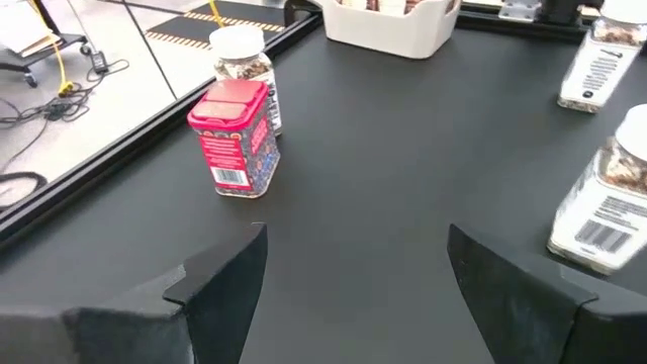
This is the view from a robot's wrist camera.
### What depth would a depth sensor at the camera report for the white-lidded jar at 244,64, in cm?
I'd estimate 28.5 centimeters.

### What is the true length of the pink-lidded box at 229,122, not its size in pixels, in cm?
9.9 centimeters.

### Camera distance of the pink-lidded box at 229,122, in cm?
The depth is 23.7 centimeters.

